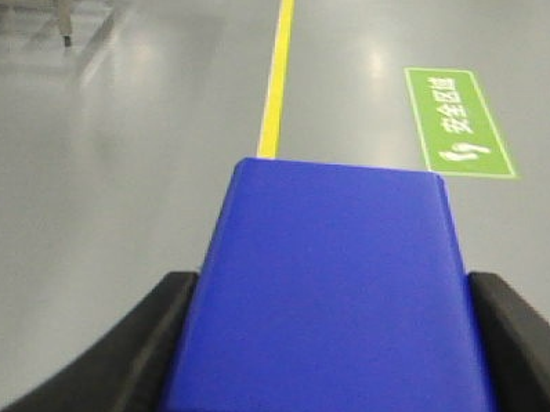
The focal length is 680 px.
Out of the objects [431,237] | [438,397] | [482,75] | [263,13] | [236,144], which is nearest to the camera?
[438,397]

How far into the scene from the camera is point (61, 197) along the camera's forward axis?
6.073ft

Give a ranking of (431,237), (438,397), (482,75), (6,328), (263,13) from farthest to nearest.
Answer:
(263,13) > (482,75) > (6,328) > (431,237) > (438,397)

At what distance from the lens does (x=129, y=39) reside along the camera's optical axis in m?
2.707

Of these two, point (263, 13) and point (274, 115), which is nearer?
point (274, 115)

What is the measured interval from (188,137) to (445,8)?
1.653 metres

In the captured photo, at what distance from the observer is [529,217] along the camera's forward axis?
180.3 centimetres

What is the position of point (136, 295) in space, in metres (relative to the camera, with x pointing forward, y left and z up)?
(1.551, 0.300, -0.192)

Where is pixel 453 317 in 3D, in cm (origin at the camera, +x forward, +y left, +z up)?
(11.2, -2.9, -1.8)

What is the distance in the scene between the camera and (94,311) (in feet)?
4.967

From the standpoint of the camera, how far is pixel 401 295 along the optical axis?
11.8cm

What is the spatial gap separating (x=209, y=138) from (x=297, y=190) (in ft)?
6.509

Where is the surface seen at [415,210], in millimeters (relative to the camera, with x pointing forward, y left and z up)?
(140, -29, -1)

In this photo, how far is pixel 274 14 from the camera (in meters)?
2.989

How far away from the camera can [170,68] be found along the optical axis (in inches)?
98.79

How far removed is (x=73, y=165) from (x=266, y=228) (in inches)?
75.83

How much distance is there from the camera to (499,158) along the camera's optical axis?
6.719 ft

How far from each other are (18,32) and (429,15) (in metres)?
1.736

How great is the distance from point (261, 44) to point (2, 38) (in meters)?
0.980

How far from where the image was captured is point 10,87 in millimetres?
2345

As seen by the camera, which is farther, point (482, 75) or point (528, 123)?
point (482, 75)

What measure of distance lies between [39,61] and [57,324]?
1346 mm

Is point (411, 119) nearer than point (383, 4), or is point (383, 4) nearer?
point (411, 119)
